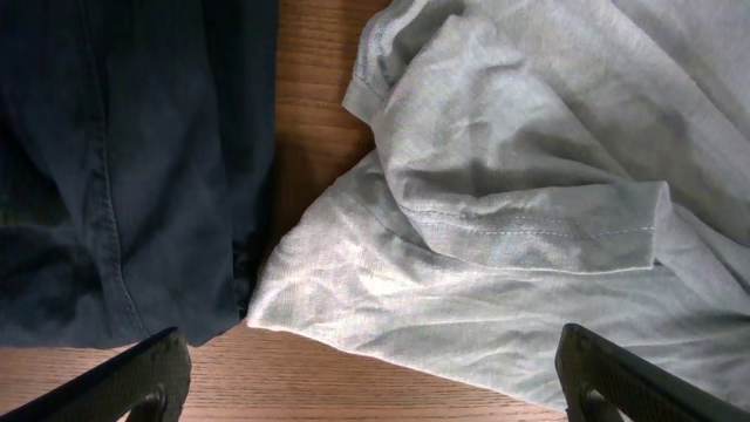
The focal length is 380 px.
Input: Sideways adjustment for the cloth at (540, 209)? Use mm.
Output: 68 mm right
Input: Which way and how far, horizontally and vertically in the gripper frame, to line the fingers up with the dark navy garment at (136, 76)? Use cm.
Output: 7.9 cm left, 5.7 cm up
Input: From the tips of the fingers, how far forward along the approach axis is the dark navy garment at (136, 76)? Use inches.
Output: 2.4 in
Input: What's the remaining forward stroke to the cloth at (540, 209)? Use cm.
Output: 6.8 cm
